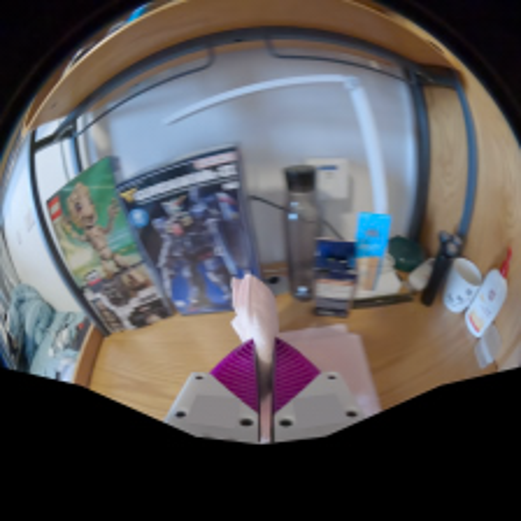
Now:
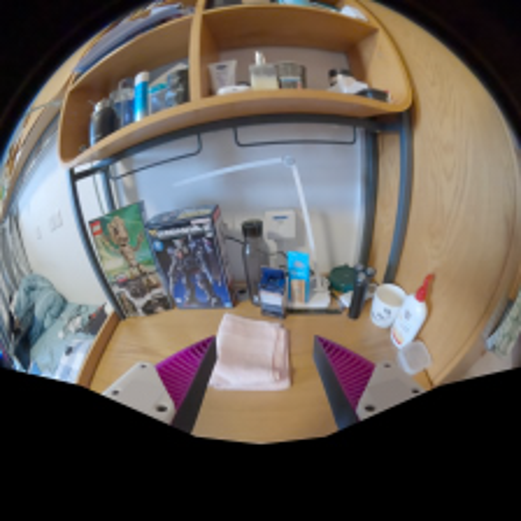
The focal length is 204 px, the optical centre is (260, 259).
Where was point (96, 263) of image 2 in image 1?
[60, 261]
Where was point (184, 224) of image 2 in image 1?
[184, 170]
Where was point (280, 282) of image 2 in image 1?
[348, 263]
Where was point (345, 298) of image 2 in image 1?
[417, 279]
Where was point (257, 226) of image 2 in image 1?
[309, 173]
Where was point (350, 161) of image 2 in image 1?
[398, 109]
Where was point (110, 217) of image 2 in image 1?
[70, 187]
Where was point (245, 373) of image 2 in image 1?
hidden
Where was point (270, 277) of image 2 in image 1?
[329, 256]
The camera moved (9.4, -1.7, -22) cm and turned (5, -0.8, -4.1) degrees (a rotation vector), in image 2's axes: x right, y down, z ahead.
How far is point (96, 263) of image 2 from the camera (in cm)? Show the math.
Match in image 1: (60, 261)
Lens distortion: too large to triangulate
Estimated depth ≈ 48.5 cm
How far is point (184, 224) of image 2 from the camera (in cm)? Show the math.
Match in image 1: (184, 170)
Lens distortion: too large to triangulate
Estimated depth ≈ 46.3 cm
